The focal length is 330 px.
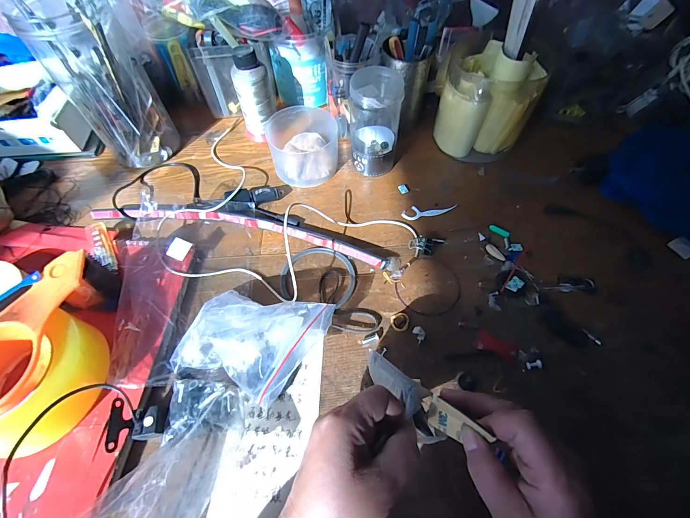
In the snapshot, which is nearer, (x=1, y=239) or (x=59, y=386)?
(x=59, y=386)

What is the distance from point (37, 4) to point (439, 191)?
0.55 m

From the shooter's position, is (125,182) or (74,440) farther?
(125,182)

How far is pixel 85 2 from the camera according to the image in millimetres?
370

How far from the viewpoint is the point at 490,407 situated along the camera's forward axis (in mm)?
233

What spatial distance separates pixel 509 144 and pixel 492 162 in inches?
1.32

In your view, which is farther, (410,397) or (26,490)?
(26,490)

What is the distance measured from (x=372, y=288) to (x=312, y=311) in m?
0.09

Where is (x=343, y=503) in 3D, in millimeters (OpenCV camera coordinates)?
(-1, 134, 183)

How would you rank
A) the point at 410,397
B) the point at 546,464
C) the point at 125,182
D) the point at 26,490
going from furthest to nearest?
the point at 125,182 → the point at 26,490 → the point at 410,397 → the point at 546,464

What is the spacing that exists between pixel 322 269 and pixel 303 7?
385mm

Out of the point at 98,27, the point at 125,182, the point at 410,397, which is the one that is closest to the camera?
the point at 410,397

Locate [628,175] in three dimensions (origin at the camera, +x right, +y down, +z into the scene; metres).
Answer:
(0.361, -0.106, 0.426)

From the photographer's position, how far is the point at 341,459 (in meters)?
0.19

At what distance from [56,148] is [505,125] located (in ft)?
2.10

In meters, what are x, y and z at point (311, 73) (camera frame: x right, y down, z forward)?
(-0.052, -0.283, 0.511)

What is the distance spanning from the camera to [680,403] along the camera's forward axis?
0.31 meters

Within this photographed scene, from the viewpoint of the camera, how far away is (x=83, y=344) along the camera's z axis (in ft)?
0.98

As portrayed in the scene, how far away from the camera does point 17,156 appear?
19.44 inches

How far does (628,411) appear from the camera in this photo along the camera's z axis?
0.31 metres

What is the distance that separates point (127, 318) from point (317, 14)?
47.7cm

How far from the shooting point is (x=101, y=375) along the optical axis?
0.31 metres

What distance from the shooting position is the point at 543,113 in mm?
506
